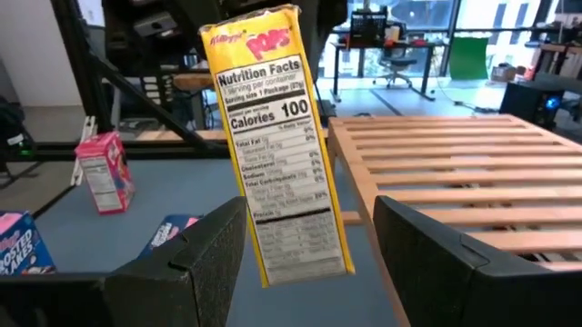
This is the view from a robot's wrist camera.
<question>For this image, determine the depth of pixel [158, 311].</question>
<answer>4.9 cm</answer>
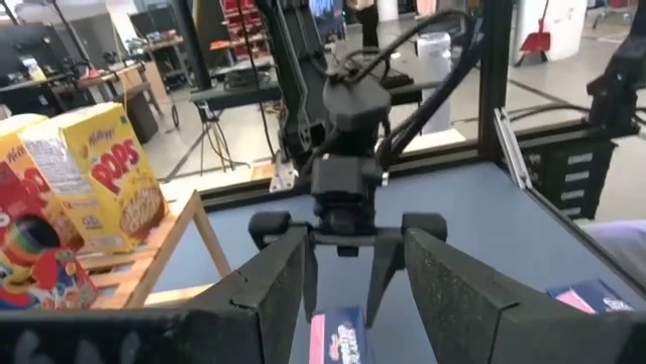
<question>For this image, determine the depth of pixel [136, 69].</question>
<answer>452.2 cm</answer>
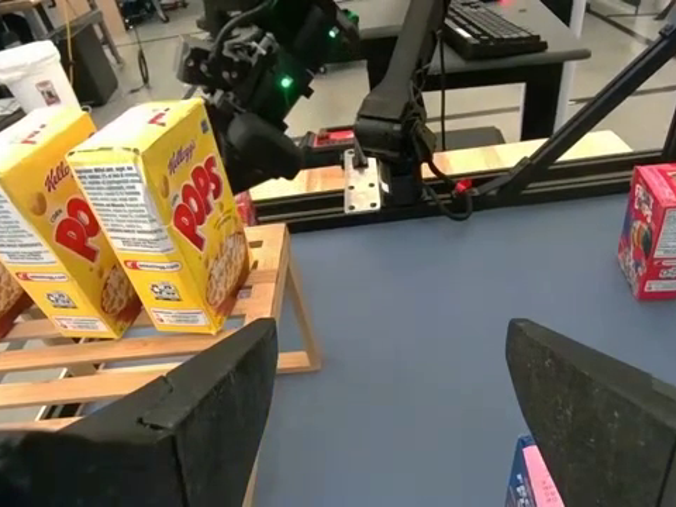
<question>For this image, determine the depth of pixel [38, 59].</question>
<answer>331.0 cm</answer>
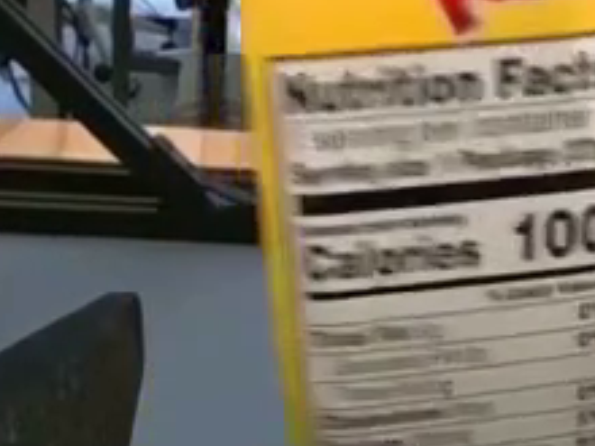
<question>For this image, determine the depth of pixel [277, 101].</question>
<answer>9.0 cm</answer>
